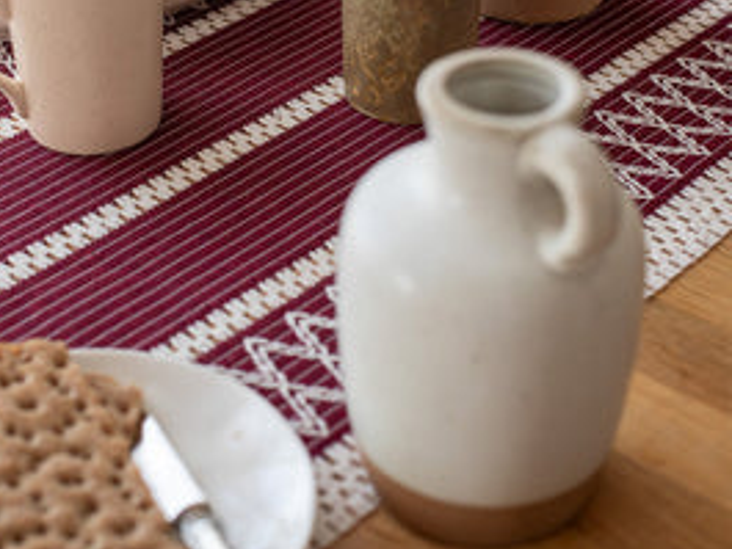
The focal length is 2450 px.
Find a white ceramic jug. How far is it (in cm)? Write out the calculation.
Pixel: (487, 304)
Opposite edges: (476, 542), (504, 51)
Size in pixels = sqrt((504 - 476)^2 + (542 - 51)^2) = 492 px
Actual size: about 16.7 cm
Depth = focal length * actual size / size in pixels = 2450 * 16.7 / 492 = 83.2 cm
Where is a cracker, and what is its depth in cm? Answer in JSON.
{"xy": [37, 489], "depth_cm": 85.6}
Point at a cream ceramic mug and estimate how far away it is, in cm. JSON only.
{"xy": [75, 23], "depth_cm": 105.9}
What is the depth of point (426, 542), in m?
0.892
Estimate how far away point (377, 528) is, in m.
0.898
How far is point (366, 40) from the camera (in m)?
1.110
